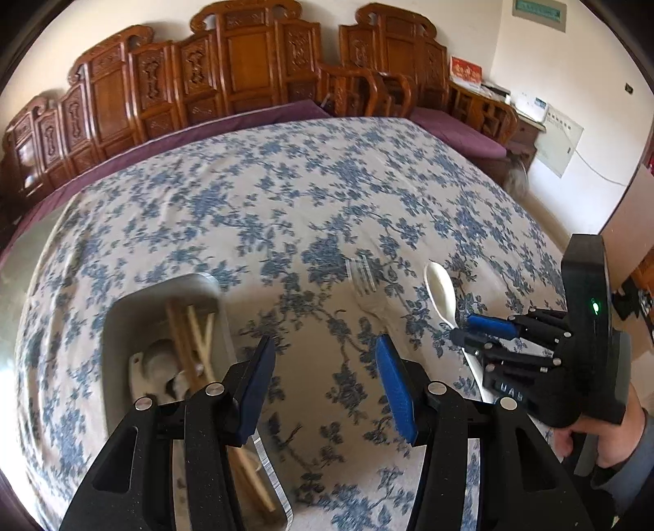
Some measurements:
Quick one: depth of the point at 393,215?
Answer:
Approx. 32.5 cm
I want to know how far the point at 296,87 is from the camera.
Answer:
Approx. 94.0 cm
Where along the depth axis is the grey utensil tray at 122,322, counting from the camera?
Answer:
Approx. 17.3 cm
